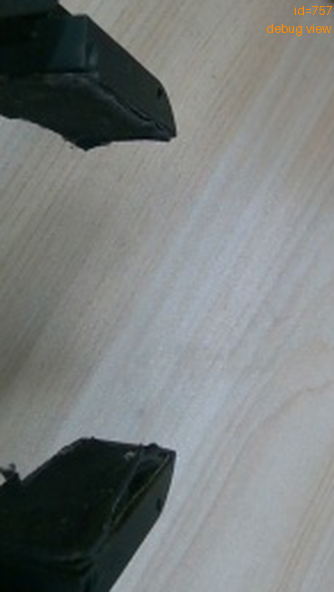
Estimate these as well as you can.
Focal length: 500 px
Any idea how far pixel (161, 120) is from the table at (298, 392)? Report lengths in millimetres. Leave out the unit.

98

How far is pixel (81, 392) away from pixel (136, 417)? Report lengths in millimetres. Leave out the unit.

17

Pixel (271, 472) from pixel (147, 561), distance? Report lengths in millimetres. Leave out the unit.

42

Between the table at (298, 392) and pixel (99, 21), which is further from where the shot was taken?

table at (298, 392)

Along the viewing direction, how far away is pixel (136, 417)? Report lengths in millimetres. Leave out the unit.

137

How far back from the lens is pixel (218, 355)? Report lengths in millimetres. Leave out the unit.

143

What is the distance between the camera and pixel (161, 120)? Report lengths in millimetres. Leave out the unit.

86

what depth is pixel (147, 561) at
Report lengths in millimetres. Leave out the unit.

141

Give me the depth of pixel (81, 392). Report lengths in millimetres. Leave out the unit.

133

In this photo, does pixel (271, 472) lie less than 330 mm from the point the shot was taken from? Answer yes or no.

Yes

